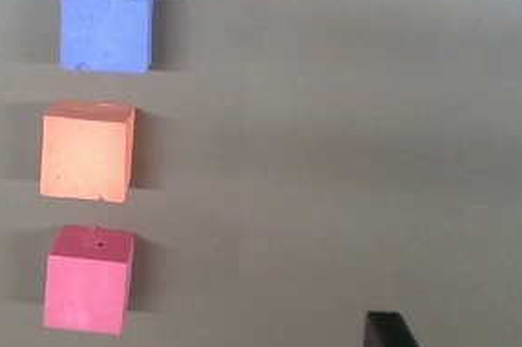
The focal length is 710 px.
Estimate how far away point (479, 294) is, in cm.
59.5
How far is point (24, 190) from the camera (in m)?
0.580
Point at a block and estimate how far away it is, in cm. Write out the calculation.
Pixel: (108, 22)
Opposite edges: (61, 30), (152, 30)
Apparent size = 152 − 61 = 91 px
True size ≈ 6.4 cm
Distance from the camera = focal length × true size ÷ apparent size = 710 × 6.4 ÷ 91 = 49.9 cm
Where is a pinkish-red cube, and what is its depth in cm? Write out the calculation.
Pixel: (88, 276)
Opposite edges: (83, 329), (93, 229)
Apparent size = √((93 − 83)² + (329 − 229)²) = 100 px
True size ≈ 7.7 cm
Distance from the camera = focal length × true size ÷ apparent size = 710 × 7.7 ÷ 100 = 54.7 cm
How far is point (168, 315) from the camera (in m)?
0.598
